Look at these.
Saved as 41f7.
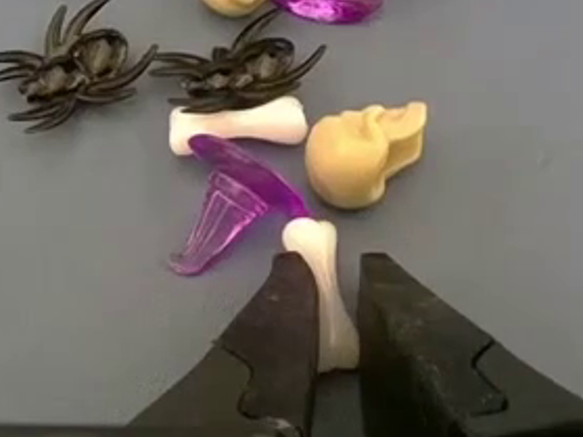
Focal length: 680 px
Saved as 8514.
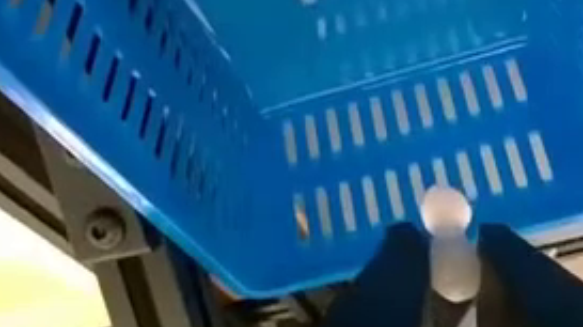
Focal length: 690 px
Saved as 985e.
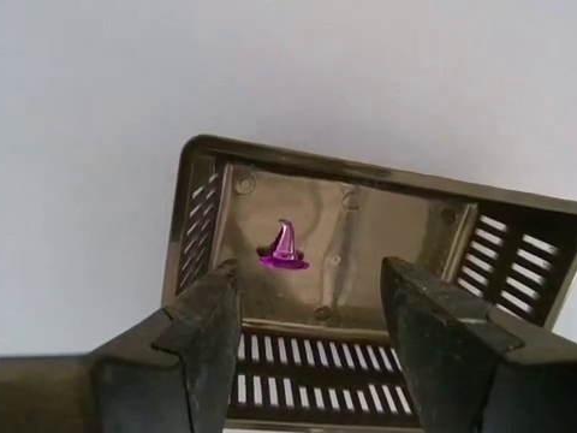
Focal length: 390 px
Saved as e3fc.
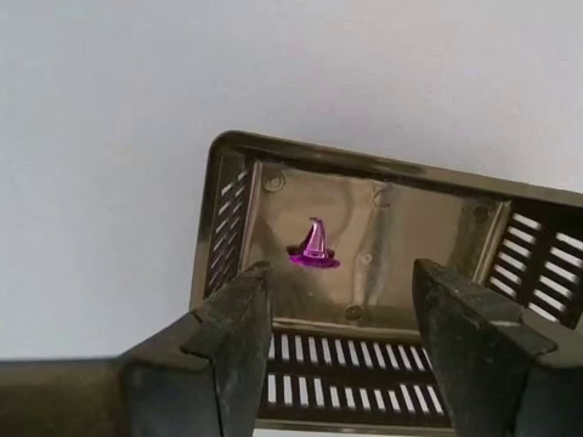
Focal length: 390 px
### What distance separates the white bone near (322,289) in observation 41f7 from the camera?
3.7 inches

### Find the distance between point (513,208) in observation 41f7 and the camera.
4.8 inches

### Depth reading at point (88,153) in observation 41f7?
4.9 inches

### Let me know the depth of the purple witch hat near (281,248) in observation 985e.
7.2 inches

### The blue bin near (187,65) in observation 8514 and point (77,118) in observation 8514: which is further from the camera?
the blue bin near (187,65) in observation 8514

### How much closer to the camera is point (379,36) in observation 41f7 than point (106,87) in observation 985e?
0.8 inches

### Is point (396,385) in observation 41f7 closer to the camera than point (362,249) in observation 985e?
yes

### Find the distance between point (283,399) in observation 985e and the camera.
6.5 inches

